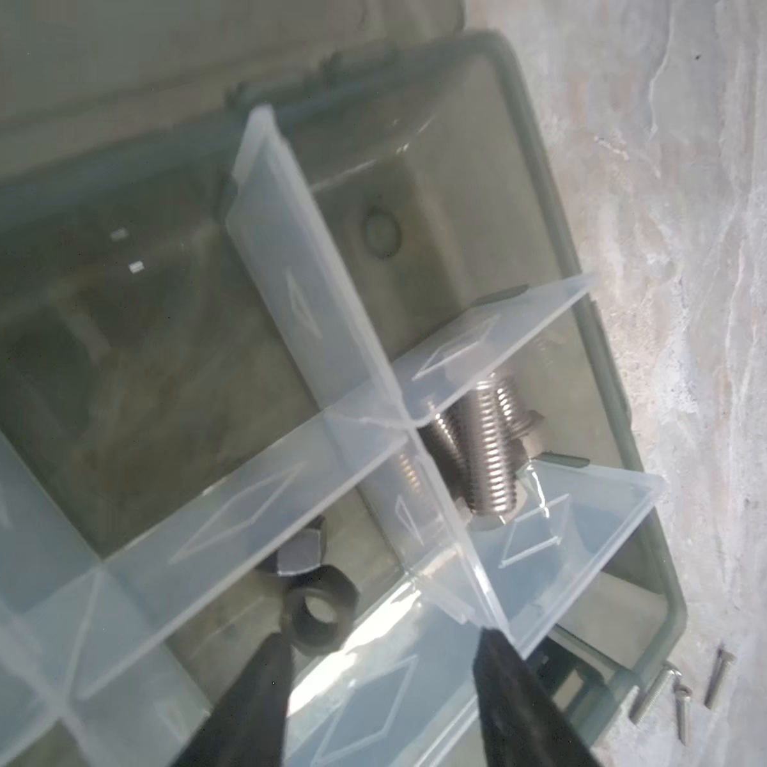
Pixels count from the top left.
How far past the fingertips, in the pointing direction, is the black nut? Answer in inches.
1.5
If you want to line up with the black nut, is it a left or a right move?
left
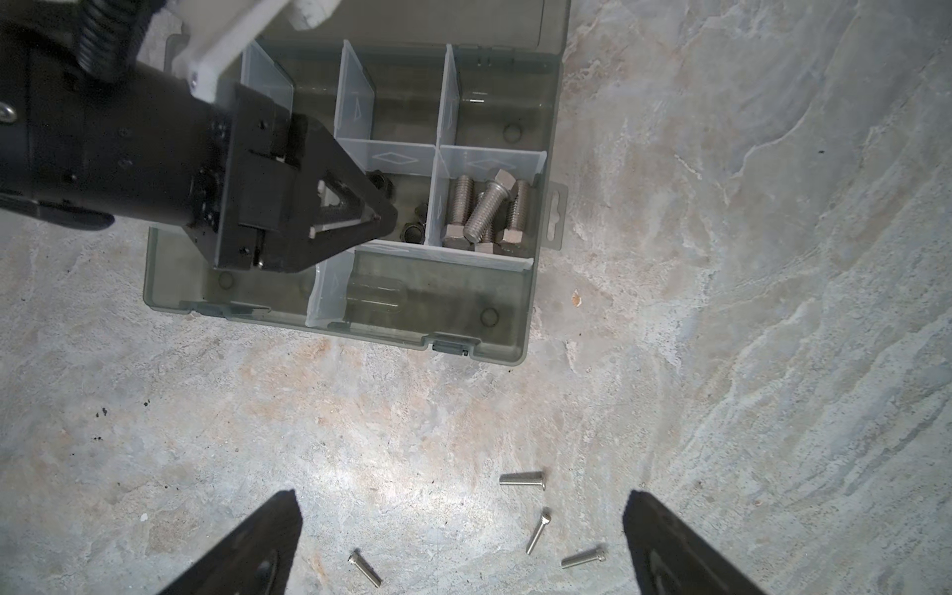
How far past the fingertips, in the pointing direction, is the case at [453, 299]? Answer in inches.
7.7
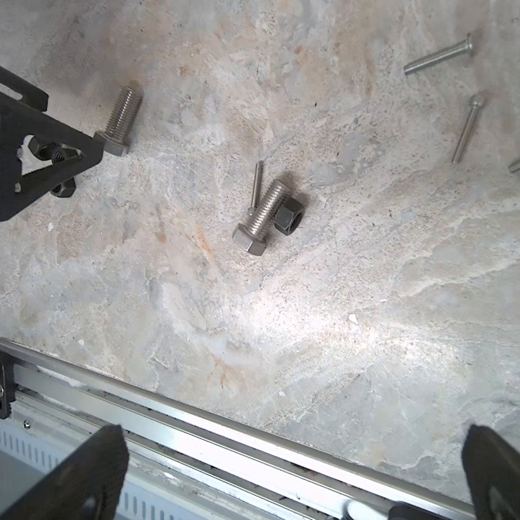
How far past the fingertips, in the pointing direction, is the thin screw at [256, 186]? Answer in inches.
7.1
